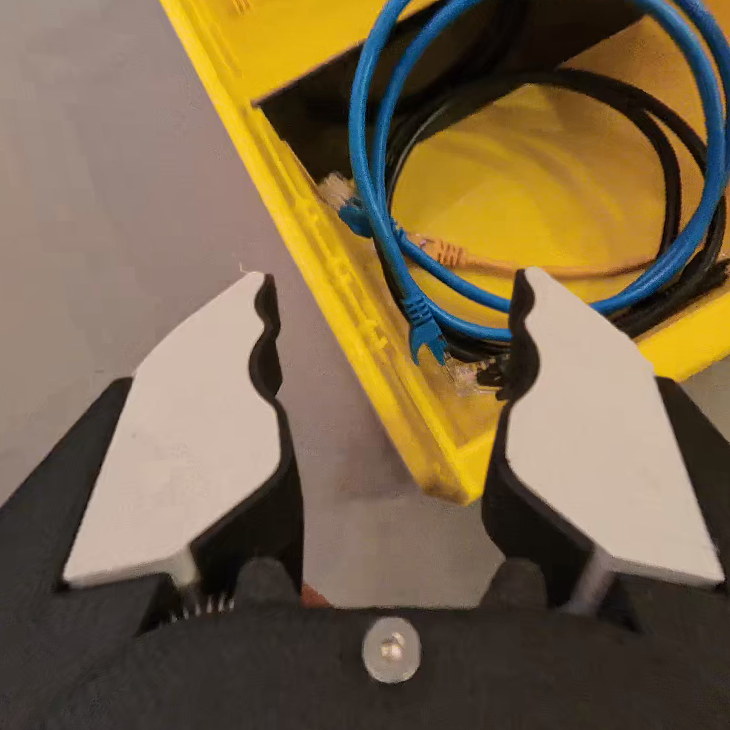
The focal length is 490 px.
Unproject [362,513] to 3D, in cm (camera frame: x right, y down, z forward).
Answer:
(0.0, 6.0, 21.5)

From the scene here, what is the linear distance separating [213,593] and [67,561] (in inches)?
0.73

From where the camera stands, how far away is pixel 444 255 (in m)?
0.212

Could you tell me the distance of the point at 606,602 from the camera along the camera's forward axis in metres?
0.064

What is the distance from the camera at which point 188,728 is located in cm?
4.9

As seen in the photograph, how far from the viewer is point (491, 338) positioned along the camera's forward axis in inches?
7.40

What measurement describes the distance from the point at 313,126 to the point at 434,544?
0.580 ft

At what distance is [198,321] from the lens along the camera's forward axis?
10.6 cm

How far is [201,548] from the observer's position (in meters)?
0.067

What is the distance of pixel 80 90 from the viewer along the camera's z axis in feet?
0.907

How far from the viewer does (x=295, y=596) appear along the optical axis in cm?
6.1

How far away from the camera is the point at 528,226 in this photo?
0.217m

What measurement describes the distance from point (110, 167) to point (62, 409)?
0.427ft

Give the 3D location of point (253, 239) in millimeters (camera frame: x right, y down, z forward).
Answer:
(-55, -65, 242)

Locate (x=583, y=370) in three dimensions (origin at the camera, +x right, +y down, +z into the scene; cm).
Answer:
(4.1, 0.0, 8.8)
